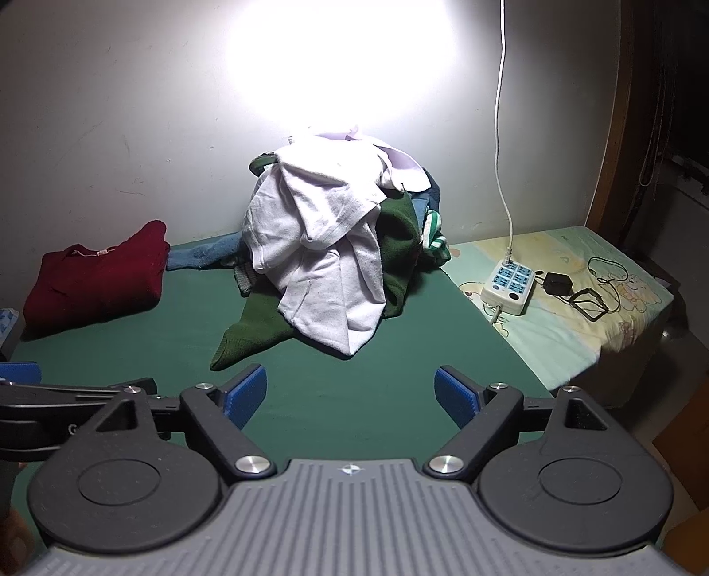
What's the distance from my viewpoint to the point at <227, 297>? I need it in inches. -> 18.8in.
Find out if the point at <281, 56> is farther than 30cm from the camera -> Yes.
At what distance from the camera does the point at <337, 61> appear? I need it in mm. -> 523mm.
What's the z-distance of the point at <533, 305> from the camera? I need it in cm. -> 66.4cm.
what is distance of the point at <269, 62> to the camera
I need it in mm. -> 483mm.
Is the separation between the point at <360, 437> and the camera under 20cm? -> No.
